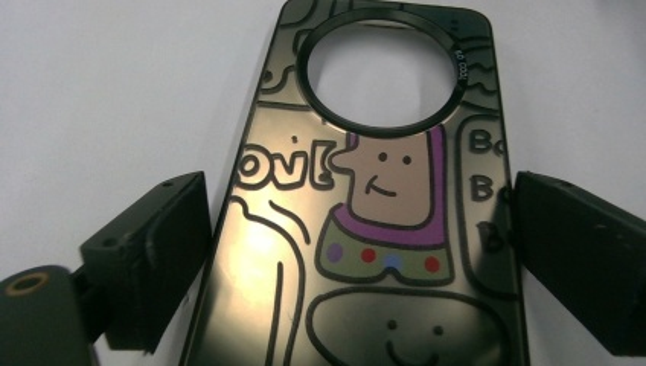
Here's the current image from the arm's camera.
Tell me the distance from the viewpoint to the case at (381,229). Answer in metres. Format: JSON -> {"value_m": 0.087}
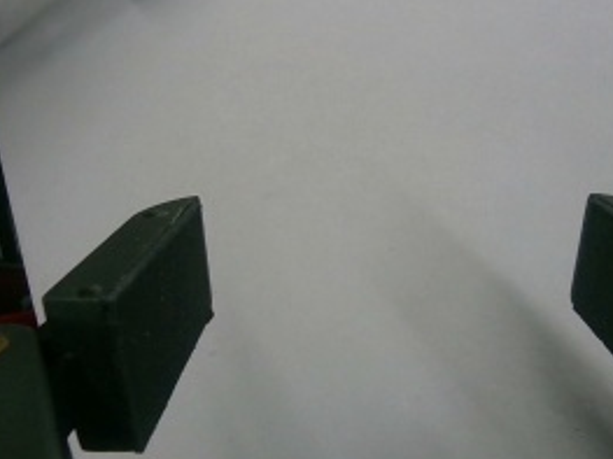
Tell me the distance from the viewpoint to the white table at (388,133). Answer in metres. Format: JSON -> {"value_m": 0.185}
